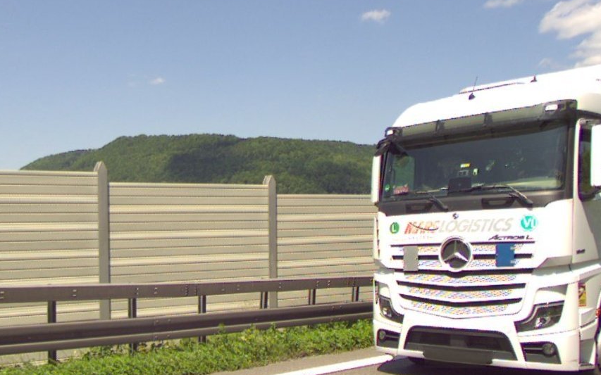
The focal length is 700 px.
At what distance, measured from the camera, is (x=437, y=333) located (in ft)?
30.2

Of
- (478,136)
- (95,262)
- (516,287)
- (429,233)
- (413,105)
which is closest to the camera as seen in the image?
(516,287)

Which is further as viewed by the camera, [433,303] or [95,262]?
[95,262]

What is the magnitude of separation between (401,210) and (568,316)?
2.29m

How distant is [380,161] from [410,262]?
65.2 inches

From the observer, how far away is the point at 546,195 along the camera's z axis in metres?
8.46

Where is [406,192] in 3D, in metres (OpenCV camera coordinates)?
(1.31, 0.08, 9.65)

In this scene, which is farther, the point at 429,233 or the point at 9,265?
the point at 9,265

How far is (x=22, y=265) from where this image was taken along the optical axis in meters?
11.9

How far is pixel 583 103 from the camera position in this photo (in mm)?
8844

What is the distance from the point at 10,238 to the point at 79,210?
145 cm

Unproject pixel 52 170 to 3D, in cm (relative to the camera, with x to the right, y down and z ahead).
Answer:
(-453, -34, 1238)

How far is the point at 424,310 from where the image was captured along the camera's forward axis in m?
9.18

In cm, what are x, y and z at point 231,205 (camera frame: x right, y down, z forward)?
(-147, 36, 1484)

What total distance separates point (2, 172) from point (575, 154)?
878 centimetres

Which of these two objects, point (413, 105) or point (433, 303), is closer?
point (433, 303)

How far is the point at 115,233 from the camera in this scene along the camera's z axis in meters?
13.2

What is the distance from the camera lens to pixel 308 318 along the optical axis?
37.6 feet

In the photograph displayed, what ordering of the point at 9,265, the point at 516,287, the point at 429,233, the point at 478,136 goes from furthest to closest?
the point at 9,265 → the point at 478,136 → the point at 429,233 → the point at 516,287

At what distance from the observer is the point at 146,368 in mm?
8039

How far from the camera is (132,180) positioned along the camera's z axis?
44.0ft

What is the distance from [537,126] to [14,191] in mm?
8331

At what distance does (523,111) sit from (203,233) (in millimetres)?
7256
